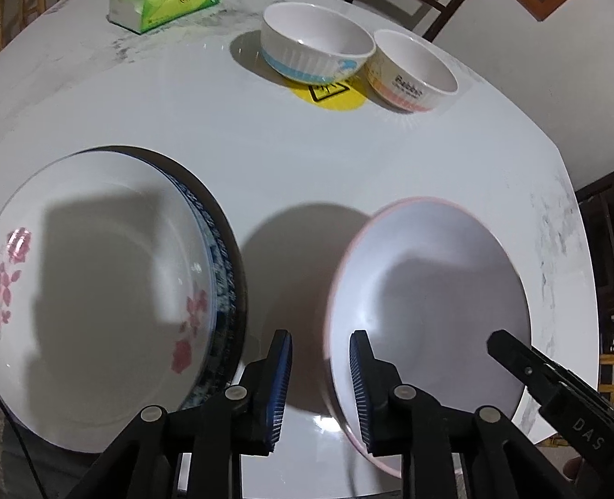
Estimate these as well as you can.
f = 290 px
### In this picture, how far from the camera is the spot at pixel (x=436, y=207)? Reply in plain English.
From the lens, the spot at pixel (x=436, y=207) is about 15.3 centimetres away.

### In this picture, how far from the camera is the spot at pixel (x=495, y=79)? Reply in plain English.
From the lens, the spot at pixel (x=495, y=79) is about 92.2 centimetres away.

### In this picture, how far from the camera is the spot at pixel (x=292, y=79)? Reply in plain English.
From the lens, the spot at pixel (x=292, y=79) is about 24.0 centimetres away.

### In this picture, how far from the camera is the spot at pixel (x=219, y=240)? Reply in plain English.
From the lens, the spot at pixel (x=219, y=240) is about 15.1 centimetres away.

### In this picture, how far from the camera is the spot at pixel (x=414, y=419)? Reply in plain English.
From the lens, the spot at pixel (x=414, y=419) is about 5.9 centimetres away.

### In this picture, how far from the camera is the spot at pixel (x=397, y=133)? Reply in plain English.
From the lens, the spot at pixel (x=397, y=133) is about 27.9 centimetres away.

